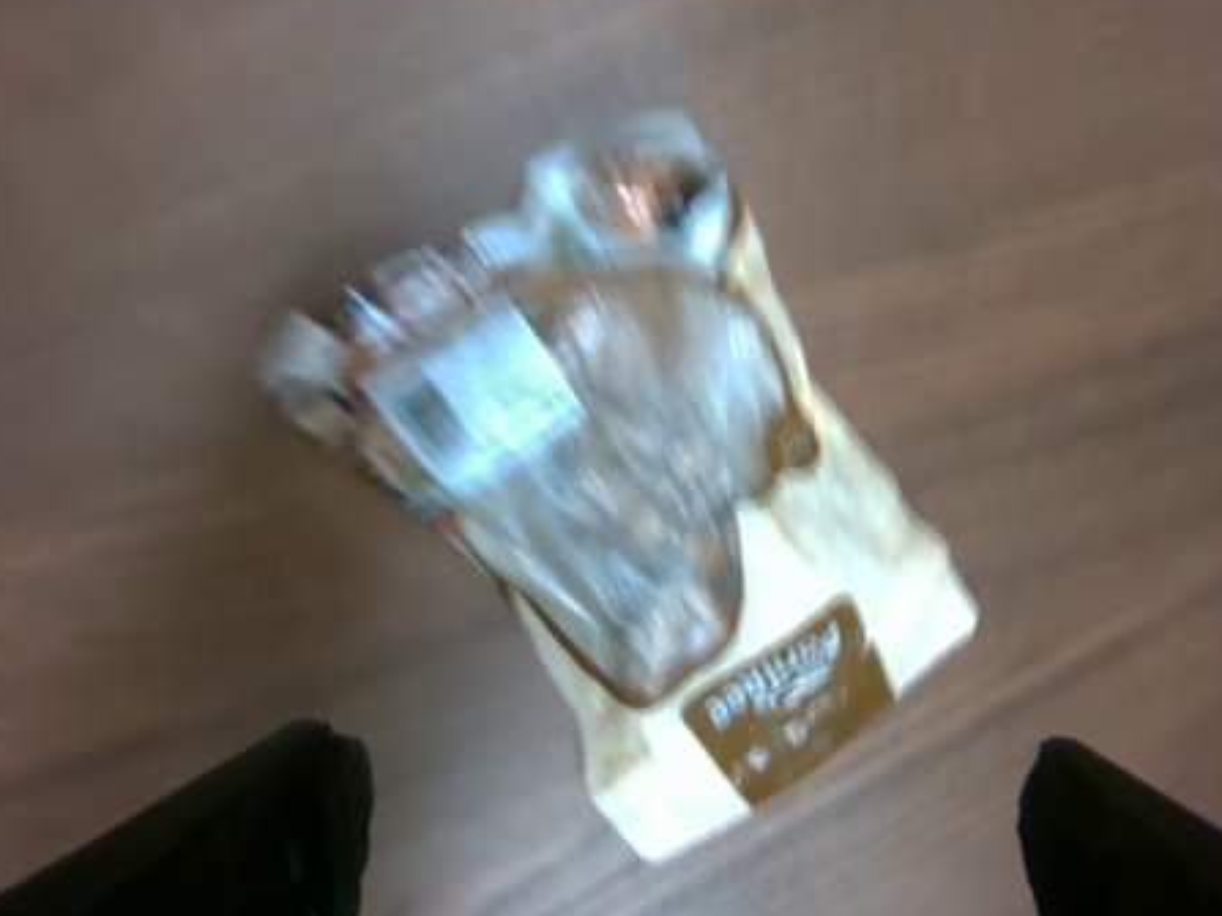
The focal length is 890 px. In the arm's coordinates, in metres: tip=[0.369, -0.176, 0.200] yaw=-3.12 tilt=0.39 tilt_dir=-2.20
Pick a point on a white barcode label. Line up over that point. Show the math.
White barcode label: at (479, 403)
Spot straight below the gripper: (539, 485)
Error right in the picture ≈ -0.017 m
Error up in the picture ≈ 0.025 m
Picture right, in the arm's axes = (cos(yaw), sin(yaw)) = (cos(-3.12), sin(-3.12)) = (-1.000, -0.022)
Picture up, in the arm's axes = (-sin(yaw), cos(yaw)) = (0.022, -1.000)
Move = error right × picture right + error up × picture up = -0.017 × (-1.000, -0.022) + 0.025 × (0.022, -1.000) = (0.018, -0.025) m
New position = tip + move = (0.369, -0.176) + (0.018, -0.025) = (0.387, -0.201) m
Length of the move = √(0.018² + (-0.025)²) = 0.031 m
Lined up before the move (within 0.02 m)? 0.031 ≥ 0.02, so no
